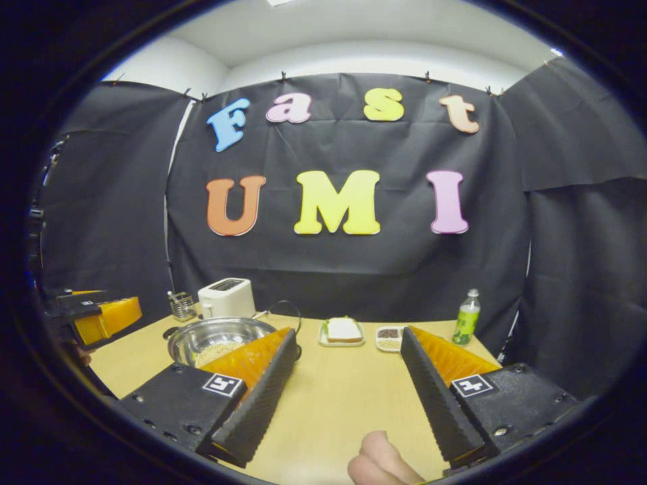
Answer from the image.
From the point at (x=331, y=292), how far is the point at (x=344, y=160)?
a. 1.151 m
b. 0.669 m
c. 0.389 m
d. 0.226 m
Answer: b
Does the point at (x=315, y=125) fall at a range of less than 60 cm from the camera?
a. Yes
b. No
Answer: b
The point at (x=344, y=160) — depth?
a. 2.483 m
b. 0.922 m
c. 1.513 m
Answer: b
